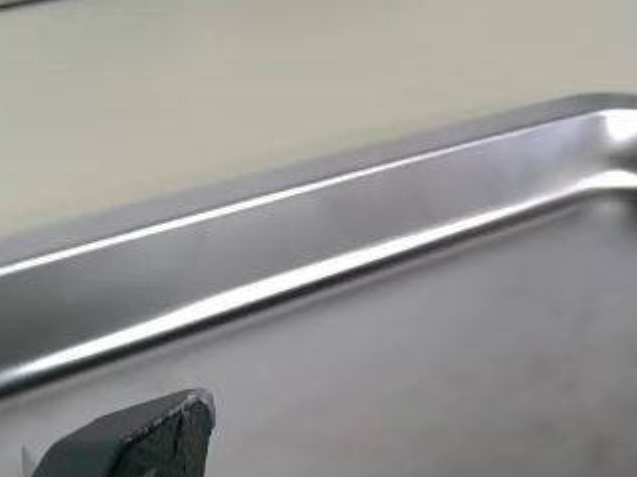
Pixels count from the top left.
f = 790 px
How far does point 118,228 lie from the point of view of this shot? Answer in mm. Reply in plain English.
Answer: The range from the camera to point 118,228 is 203 mm.
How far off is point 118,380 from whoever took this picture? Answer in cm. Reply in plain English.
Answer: From the lens, point 118,380 is about 20.1 cm away.
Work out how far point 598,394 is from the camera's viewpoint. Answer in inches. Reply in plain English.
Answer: Point 598,394 is at a depth of 8.2 in.
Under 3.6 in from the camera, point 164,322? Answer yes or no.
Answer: No.
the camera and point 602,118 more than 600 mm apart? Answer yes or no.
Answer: No.
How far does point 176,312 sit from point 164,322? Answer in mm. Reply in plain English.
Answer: The actual distance between point 164,322 and point 176,312 is close to 4 mm.
